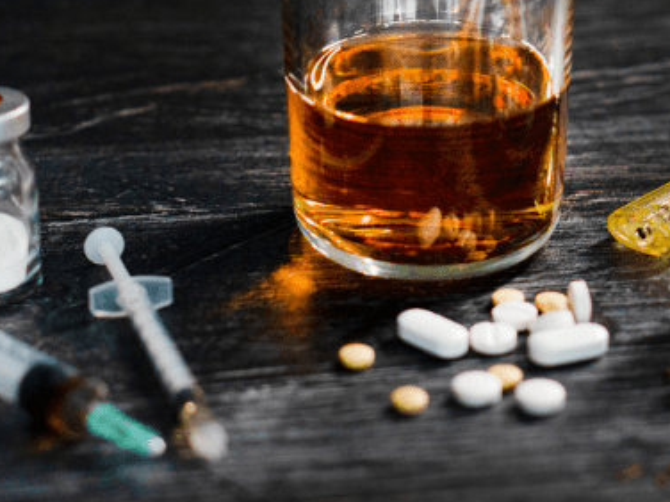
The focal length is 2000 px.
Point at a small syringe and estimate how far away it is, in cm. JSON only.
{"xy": [154, 340], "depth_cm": 49.0}
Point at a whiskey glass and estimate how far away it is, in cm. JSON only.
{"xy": [428, 72], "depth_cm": 51.2}
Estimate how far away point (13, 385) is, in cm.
47.3
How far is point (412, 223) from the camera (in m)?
0.511
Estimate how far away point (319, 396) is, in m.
0.484
